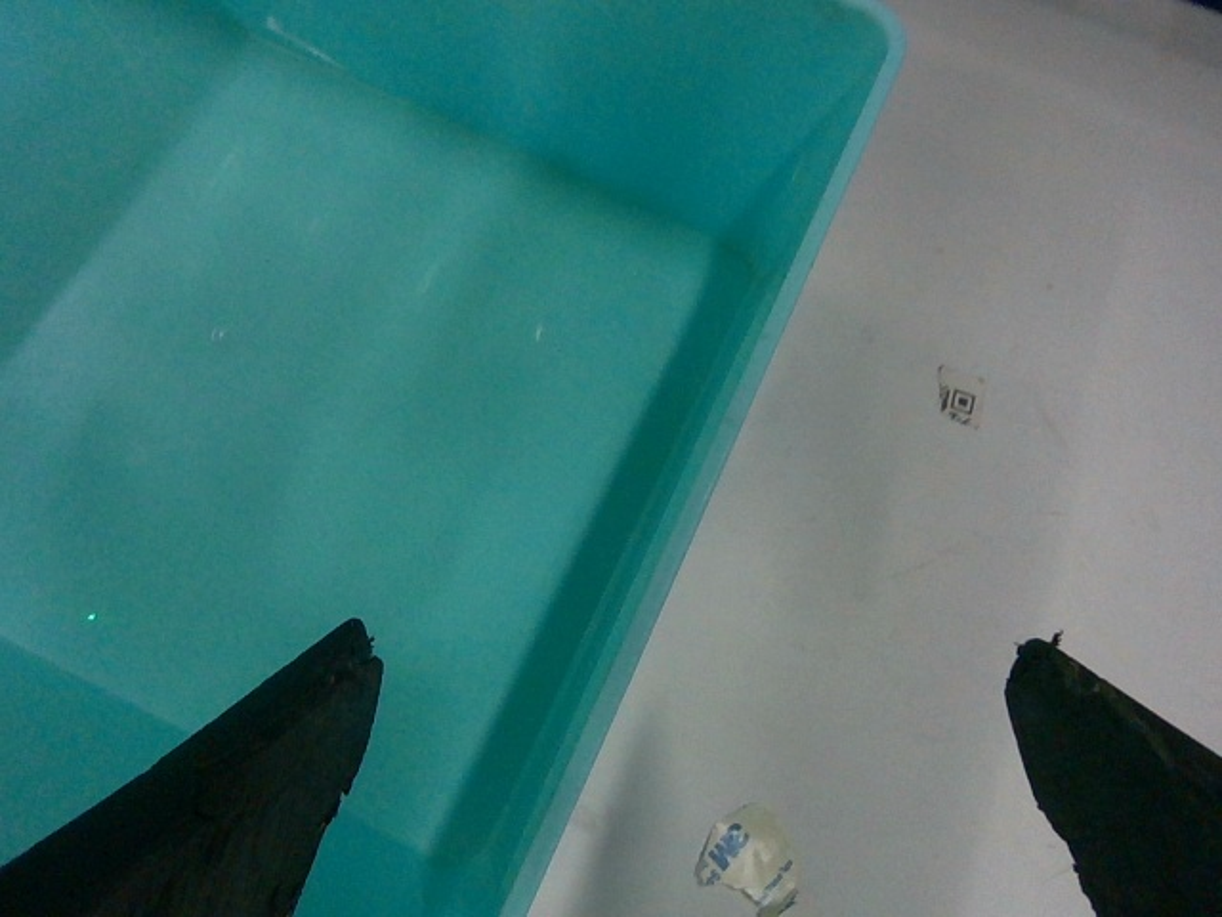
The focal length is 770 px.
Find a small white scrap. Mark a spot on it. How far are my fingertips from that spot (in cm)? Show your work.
Where the fingertips would meet: at (692, 647), depth ≈ 10.1 cm
Small white scrap: at (745, 858), depth ≈ 21.3 cm
Ahead = object depth − fingertip depth = 21.3 − 10.1 = 11.2 cm
Right of the fingertips ≈ 2.5 cm
Down from the fingertips ≈ 8.5 cm
Total distance = √(ahead² + right² + down²) = √(11.2² + 2.5² + 8.5²) = 14.3 cm
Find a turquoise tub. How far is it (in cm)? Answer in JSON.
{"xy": [396, 297], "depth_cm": 26.3}
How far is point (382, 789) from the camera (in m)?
0.214
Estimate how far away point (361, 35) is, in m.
0.267
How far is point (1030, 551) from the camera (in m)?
0.255
